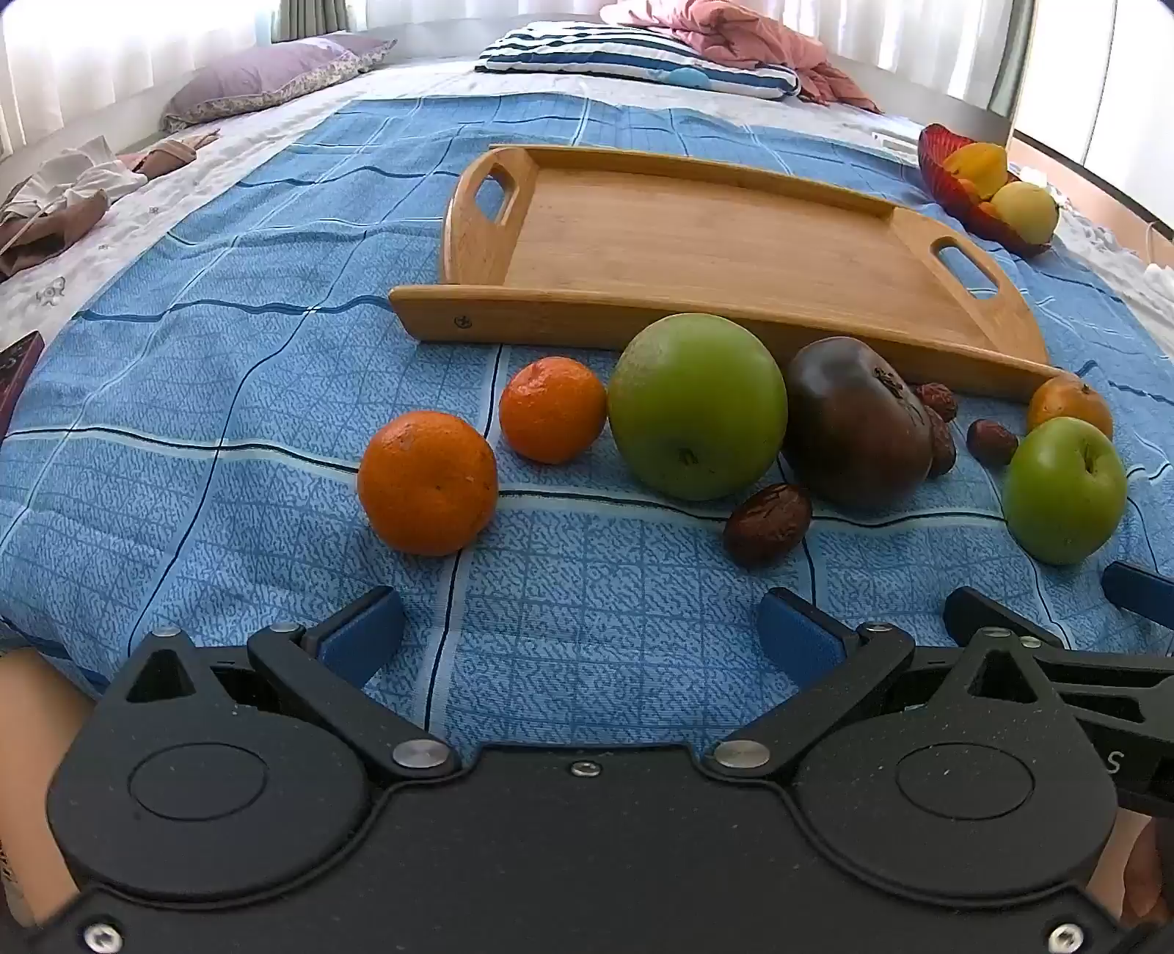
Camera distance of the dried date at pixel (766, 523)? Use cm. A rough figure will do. roughly 16 cm
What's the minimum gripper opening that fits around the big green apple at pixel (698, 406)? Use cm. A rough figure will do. roughly 6 cm
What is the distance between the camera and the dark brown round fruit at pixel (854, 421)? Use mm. roughly 162 mm
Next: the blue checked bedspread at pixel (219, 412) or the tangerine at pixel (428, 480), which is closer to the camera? the tangerine
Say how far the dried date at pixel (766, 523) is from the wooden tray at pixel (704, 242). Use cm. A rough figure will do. roughly 22 cm
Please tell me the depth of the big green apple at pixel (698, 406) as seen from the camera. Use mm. roughly 156 mm
